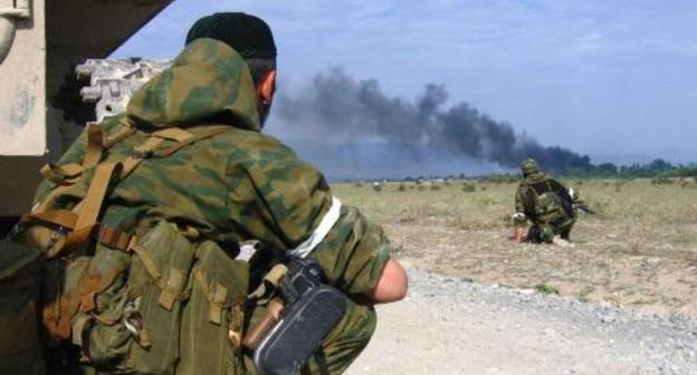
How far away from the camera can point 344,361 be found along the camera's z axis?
294cm

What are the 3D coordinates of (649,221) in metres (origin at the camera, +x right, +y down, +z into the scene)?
(7.45, 0.84, 26.64)

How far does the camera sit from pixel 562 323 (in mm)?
9281

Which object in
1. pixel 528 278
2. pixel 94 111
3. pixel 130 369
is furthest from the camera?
pixel 528 278

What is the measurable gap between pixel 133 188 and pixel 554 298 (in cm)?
937

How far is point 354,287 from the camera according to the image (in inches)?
109

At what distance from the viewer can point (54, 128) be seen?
5141 millimetres

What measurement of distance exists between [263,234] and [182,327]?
30cm

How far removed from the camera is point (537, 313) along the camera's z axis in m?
9.94

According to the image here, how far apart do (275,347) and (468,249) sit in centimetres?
1623

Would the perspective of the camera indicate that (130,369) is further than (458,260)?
No

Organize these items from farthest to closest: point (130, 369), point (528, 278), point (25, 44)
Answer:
point (528, 278) > point (25, 44) > point (130, 369)

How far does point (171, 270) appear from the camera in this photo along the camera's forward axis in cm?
257

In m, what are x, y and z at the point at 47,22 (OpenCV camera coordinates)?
(-1.46, -0.80, 5.21)

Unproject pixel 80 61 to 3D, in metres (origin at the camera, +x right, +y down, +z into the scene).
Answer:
(-1.21, -0.57, 4.88)

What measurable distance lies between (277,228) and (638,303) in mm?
10092

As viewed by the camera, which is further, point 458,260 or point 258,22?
point 458,260

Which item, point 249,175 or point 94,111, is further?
point 94,111

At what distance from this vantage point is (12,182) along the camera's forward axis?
163 inches

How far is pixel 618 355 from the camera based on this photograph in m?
7.86

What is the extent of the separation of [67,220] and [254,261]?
620mm

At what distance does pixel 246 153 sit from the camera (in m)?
2.62

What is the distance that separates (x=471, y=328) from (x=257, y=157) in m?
6.12
